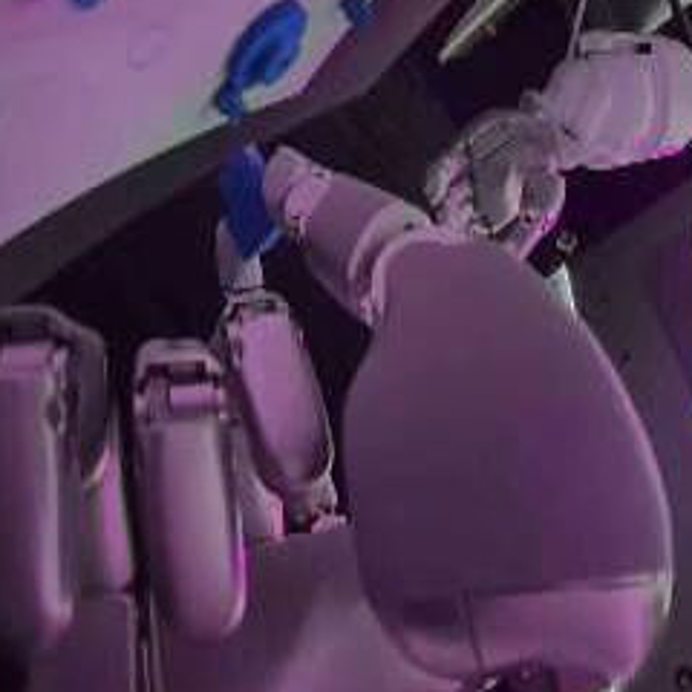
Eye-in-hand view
**Question:** How much distance separates the camera from point (70, 102)?
**Answer:** Approximately 120 millimeters

**Question:** Say which is nearer to the lens: point (56, 70) or point (162, 33).
**Answer:** Point (56, 70)

**Question:** Depth ordering question: point (174, 12) in front of point (298, 27) relative to the camera? Write 1 for yes and 0 for no.
**Answer:** 1

**Question:** Pick the farther one: point (237, 99) or point (10, 211).
**Answer:** Point (237, 99)

